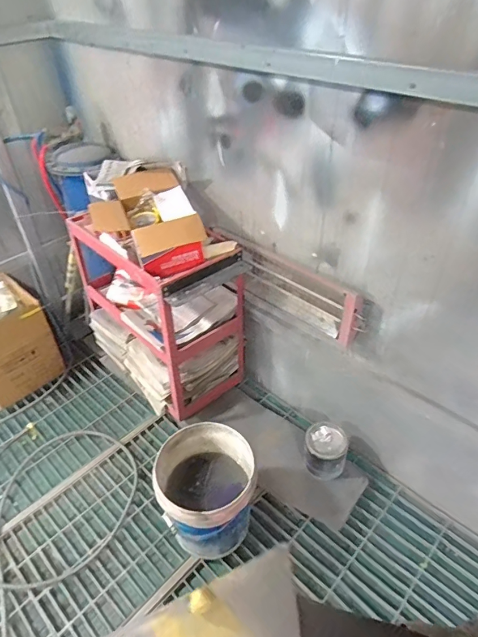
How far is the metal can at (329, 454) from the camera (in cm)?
159.2
